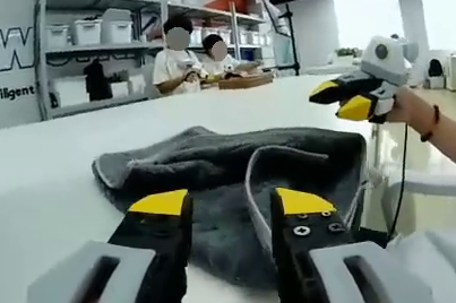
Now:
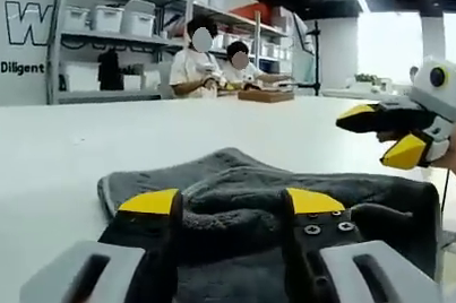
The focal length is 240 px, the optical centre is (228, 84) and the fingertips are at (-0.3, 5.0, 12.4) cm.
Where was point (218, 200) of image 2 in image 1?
[177, 157]
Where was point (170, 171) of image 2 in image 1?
[148, 149]
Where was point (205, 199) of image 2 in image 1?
[169, 158]
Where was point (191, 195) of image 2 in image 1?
[160, 158]
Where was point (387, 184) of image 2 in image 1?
[302, 134]
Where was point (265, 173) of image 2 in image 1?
[209, 137]
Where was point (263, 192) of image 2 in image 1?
[206, 148]
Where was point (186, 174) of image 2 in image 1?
[161, 150]
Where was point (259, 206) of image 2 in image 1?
[203, 157]
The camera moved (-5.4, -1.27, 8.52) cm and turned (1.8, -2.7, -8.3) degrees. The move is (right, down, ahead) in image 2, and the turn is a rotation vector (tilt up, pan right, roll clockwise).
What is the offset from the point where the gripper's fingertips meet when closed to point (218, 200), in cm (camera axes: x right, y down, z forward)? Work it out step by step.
Match in image 1: (177, 157)
Lens distortion: too large to triangulate
Depth ≈ 19.4 cm
Right of the camera ≈ -0.8 cm
Down from the camera ≈ 10.2 cm
Offset = (right, down, depth) - fingertips = (-0.8, 10.2, 19.4) - (-0.3, 5.0, 12.4) = (-0.5, 5.2, 7.0) cm
Would closing now pinch that exact spot? no
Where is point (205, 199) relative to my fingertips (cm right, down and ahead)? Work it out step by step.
Match in image 1: (169, 158)
Lens distortion: too large to triangulate
Depth ≈ 19.7 cm
Right of the camera ≈ -2.0 cm
Down from the camera ≈ 10.3 cm
Offset = (right, down, depth) - fingertips = (-2.0, 10.3, 19.7) - (-0.3, 5.0, 12.4) = (-1.7, 5.3, 7.3) cm
Would closing now pinch that exact spot? no
